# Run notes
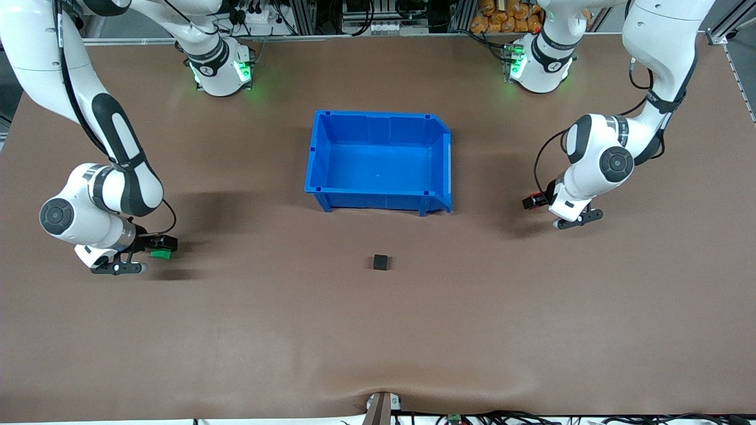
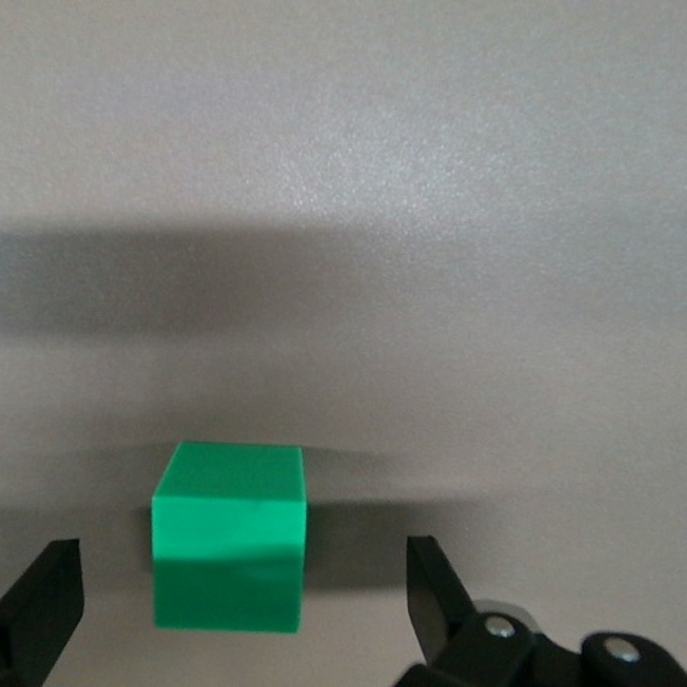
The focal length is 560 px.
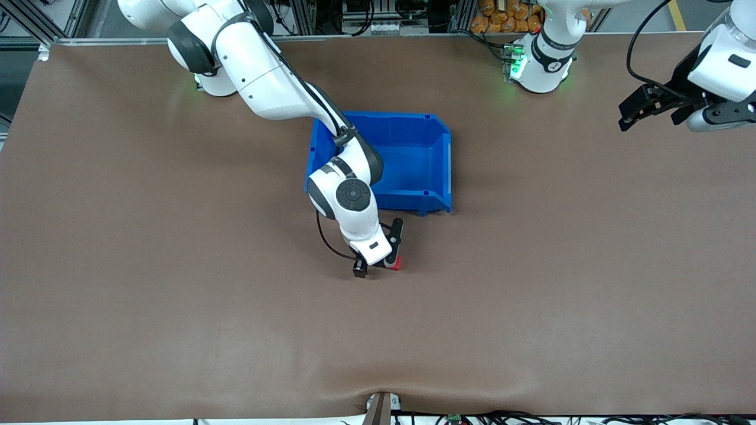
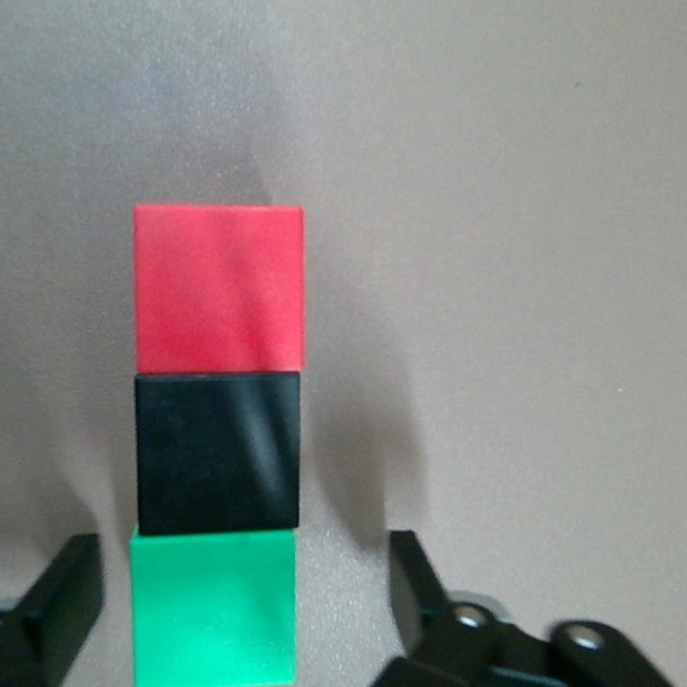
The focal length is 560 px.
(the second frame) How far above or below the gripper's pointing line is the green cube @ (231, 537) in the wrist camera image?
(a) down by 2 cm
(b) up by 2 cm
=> b
